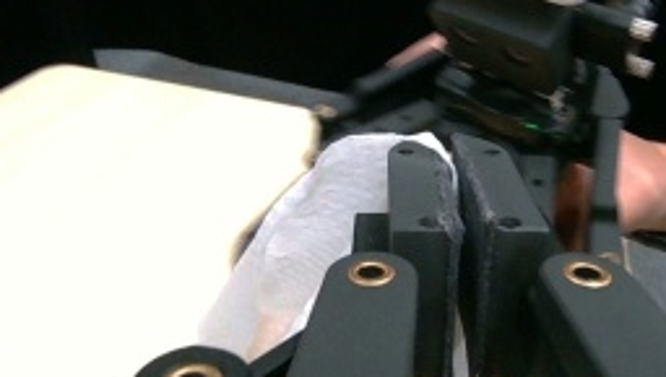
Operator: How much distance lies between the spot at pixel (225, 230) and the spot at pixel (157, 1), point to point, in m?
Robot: Approximately 0.759 meters.
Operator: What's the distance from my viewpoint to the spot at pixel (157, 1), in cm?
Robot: Maybe 104.3 centimeters.
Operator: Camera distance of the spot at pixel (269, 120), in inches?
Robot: Around 21.4 inches.
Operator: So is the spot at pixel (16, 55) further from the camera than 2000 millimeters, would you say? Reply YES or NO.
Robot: NO.
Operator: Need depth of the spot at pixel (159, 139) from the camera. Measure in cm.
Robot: 52.2 centimeters, roughly.
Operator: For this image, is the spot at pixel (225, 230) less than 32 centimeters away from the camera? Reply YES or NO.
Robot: NO.
